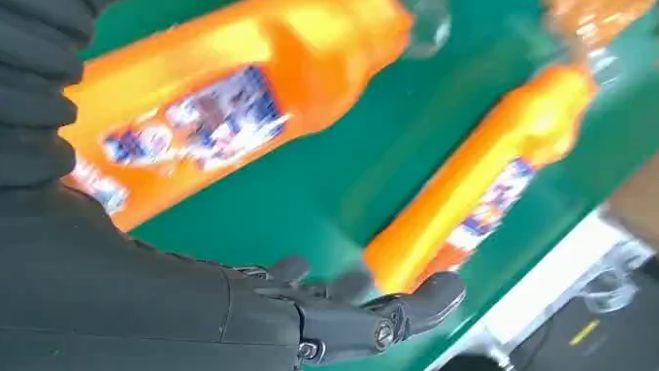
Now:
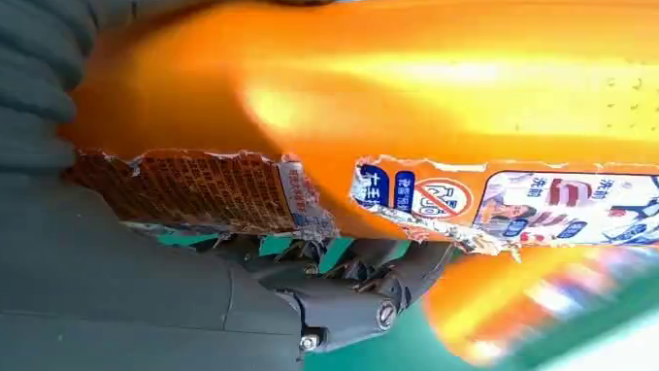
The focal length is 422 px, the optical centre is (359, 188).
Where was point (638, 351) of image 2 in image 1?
[552, 276]
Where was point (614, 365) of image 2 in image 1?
[538, 292]
